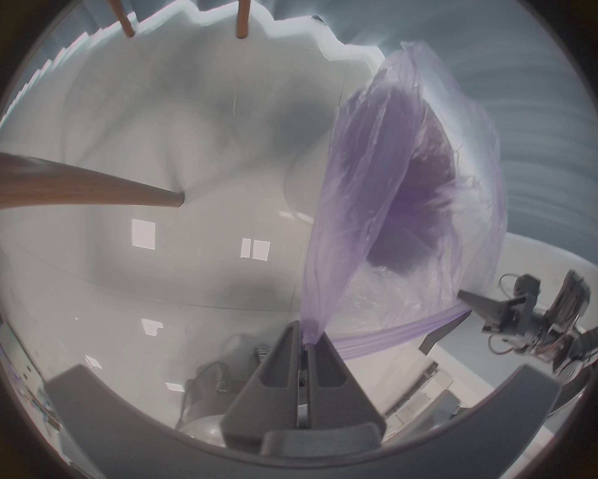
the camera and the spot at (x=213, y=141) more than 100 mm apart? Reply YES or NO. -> YES
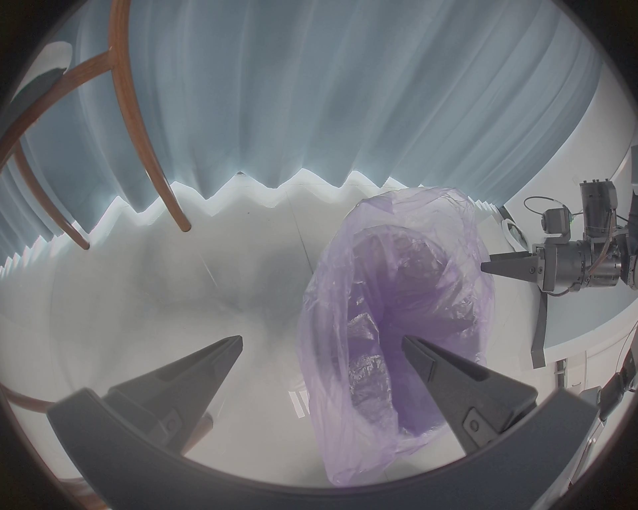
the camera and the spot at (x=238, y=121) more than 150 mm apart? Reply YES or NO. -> YES
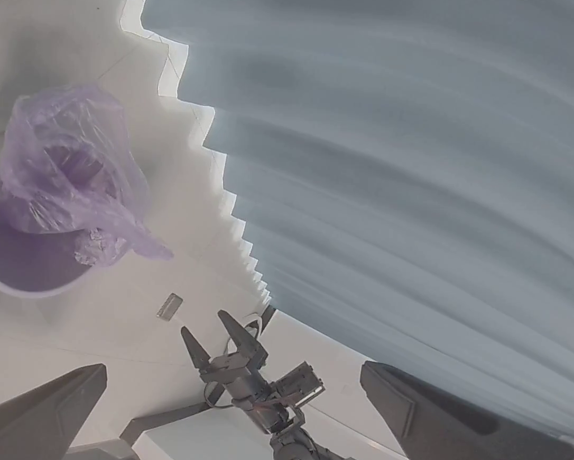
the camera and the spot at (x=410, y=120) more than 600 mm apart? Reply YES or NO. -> NO
